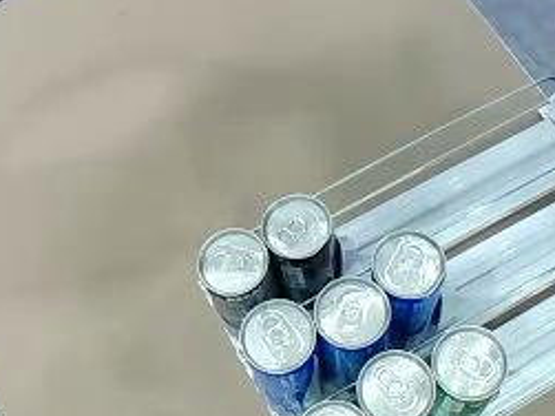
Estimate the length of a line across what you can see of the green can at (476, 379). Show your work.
True size ≈ 4.4 cm
Opposite edges: (435, 378), (502, 380)
Size in pixels = √((502 − 435)² + (380 − 378)²) = 67 px
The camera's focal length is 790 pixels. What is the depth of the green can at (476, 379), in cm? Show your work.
Depth = focal length × true size ÷ size in pixels = 790 × 4.4 ÷ 67 = 51.9 cm
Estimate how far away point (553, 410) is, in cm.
65.9
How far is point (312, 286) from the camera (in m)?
0.612
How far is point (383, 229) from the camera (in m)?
0.701
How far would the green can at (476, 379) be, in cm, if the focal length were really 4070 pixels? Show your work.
Depth = focal length × true size ÷ size in pixels = 4070 × 4.4 ÷ 67 = 267.3 cm
